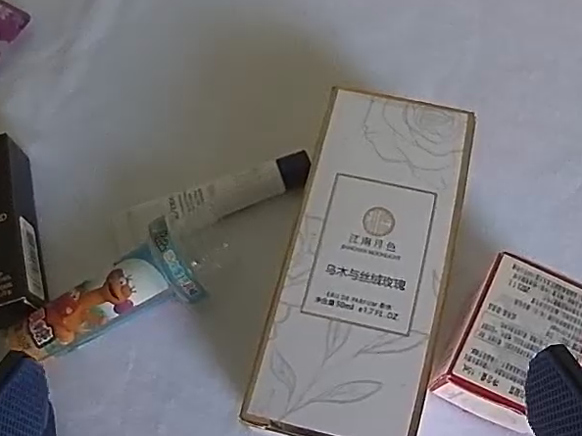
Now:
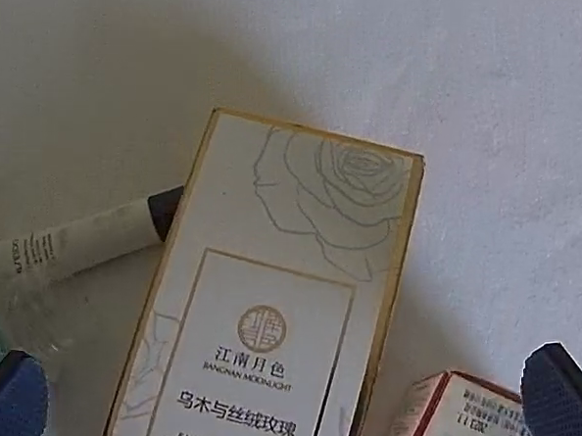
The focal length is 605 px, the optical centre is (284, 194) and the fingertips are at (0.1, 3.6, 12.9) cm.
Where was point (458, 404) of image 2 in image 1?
[508, 273]
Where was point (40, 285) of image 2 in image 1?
[194, 227]
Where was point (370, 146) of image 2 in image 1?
[438, 107]
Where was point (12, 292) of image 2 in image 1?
[182, 225]
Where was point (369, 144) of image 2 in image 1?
[437, 106]
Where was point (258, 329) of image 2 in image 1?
[375, 221]
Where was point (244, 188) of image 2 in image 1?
[359, 136]
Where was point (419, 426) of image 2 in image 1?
[483, 291]
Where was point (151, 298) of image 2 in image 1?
[302, 207]
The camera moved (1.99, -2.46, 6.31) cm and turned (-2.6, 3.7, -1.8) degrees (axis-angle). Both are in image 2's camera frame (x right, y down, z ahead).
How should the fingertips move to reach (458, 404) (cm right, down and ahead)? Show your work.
In image 1: (508, 273)
Lens distortion: large, but it mostly cancels out here
With the camera's turn undone = (508, 273) rotated by (2.6, -3.7, 1.8) degrees = (461, 250)
Shift in y = 250 - 404 = -154 px
Pixels from centre = 250 - 194 = 56 px
Depth = (focal length * move down - pixels from centre * move ahead) / shift = (605 * (-2.46) - 56 * 6.31) / (-154) = (-1488.3 - 353.36) / (-154) = -1841.66 / (-154) = 12.0 cm
Right of the camera ~ 3.7 cm
Down from the camera ~ 4.4 cm
Offset = (right, down, depth) - fingertips = (3.7, 4.4, 12.0) - (0.1, 3.6, 12.9) = (3.6, 0.8, -0.9) cm
Between the fingers? maybe
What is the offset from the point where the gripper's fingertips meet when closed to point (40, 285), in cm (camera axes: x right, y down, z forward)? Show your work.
In image 1: (194, 227)
Lens distortion: too large to triangulate
Estimated depth ~ 15.9 cm
Right of the camera ~ -6.9 cm
Down from the camera ~ 2.6 cm
Offset = (right, down, depth) - fingertips = (-6.9, 2.6, 15.9) - (0.1, 3.6, 12.9) = (-7.0, -1.0, 3.0) cm
Between the fingers? no
